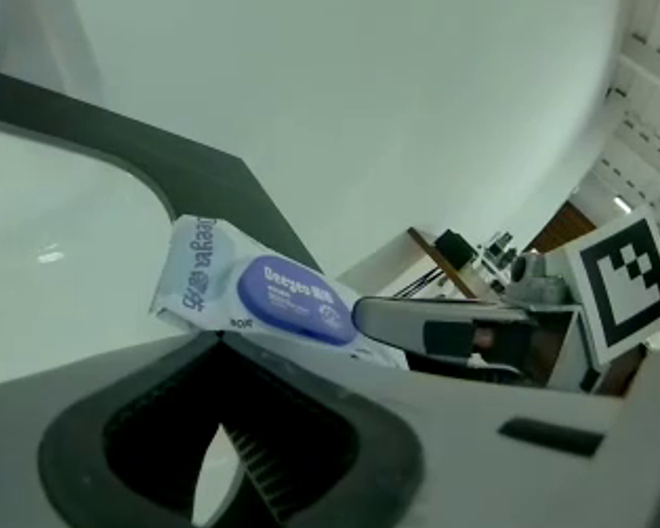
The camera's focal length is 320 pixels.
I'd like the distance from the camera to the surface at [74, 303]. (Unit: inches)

That's 9.0 inches.

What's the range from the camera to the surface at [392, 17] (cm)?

About 43.3 centimeters from the camera.

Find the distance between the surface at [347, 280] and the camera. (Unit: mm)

Approximately 1279 millimeters.

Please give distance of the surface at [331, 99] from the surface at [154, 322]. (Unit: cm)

About 45.8 centimeters apart.

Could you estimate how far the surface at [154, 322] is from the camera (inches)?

Around 6.6 inches.

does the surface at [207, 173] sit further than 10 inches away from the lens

Yes

